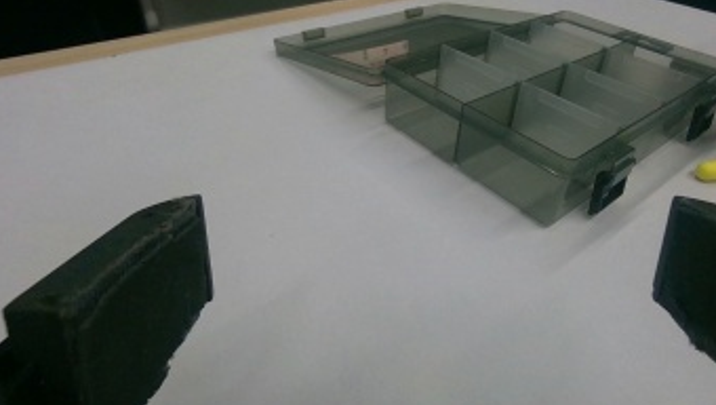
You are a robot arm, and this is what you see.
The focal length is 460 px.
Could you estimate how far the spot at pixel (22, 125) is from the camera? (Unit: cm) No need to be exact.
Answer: 29 cm
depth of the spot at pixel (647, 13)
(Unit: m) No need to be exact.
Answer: 0.48 m
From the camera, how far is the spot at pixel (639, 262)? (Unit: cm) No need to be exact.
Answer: 20 cm
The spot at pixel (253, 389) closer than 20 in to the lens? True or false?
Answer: True
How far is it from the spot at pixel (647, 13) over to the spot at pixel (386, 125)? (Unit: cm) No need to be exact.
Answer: 39 cm
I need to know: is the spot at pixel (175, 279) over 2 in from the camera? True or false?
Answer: True
